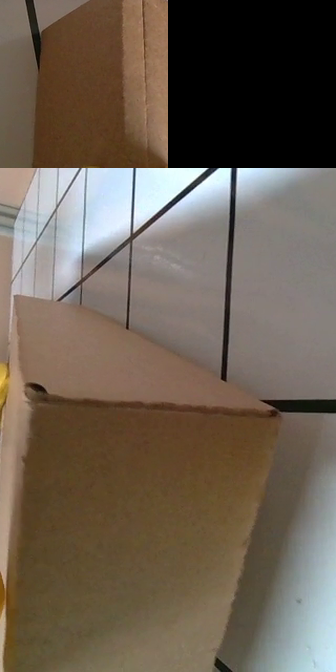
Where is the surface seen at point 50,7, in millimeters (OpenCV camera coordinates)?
(-14, -32, 142)

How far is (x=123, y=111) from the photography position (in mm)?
91

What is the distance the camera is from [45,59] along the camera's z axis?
0.431ft

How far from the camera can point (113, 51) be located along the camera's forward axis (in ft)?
0.323

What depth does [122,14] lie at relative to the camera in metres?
0.098

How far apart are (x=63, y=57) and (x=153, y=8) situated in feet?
0.117

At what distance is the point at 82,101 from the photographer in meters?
0.107

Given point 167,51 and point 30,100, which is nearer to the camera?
point 167,51

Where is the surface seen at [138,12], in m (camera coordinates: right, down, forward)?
(0.016, -0.022, 0.101)

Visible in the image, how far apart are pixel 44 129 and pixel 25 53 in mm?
30

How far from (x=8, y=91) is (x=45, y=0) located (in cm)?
4.2

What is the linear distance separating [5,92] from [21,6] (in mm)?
34

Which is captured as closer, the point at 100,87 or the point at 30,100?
the point at 100,87

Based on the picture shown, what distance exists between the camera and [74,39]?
117mm

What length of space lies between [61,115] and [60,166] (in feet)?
0.053

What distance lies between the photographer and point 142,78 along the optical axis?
96 millimetres

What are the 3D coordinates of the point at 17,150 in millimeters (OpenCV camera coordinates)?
(-23, 23, 124)

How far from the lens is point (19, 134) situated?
0.125 metres

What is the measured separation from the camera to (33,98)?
131 millimetres

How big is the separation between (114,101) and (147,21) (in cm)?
2.8

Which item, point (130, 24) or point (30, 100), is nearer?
point (130, 24)
